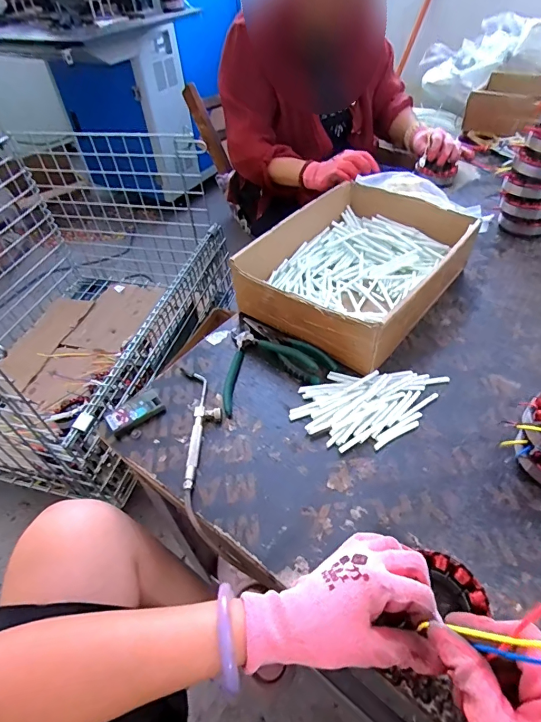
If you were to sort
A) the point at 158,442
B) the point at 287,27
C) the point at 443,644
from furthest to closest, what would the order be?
the point at 287,27, the point at 158,442, the point at 443,644

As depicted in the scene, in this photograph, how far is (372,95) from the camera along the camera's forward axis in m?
1.01

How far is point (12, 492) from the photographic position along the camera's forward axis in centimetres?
104.8

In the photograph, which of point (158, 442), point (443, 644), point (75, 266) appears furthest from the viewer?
point (75, 266)

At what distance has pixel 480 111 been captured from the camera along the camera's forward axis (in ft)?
3.40

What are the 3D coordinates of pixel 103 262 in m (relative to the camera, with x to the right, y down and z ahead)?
(-0.640, -0.377, 1.588)

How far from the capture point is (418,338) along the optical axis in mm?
582

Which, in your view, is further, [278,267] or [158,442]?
[278,267]

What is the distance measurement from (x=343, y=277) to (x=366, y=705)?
2.142ft

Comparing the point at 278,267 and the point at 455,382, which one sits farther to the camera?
the point at 278,267

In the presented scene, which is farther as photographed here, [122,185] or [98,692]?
[122,185]

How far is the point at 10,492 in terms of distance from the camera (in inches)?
41.34

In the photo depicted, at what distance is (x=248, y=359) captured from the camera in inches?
22.28

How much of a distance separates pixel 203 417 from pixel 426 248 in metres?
0.44

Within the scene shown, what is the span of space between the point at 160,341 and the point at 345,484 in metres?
0.68

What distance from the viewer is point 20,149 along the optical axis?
4.021 feet

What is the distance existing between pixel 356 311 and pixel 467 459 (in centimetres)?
25.4

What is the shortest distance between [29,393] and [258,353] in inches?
35.84

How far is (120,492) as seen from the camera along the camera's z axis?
91.9 centimetres

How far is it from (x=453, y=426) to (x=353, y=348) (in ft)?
0.48

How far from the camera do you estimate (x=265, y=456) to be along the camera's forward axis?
467mm

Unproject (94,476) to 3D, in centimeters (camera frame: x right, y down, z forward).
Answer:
(-36.7, 24.2, 86.5)

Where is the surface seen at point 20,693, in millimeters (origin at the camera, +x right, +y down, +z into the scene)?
(-149, 198, 247)
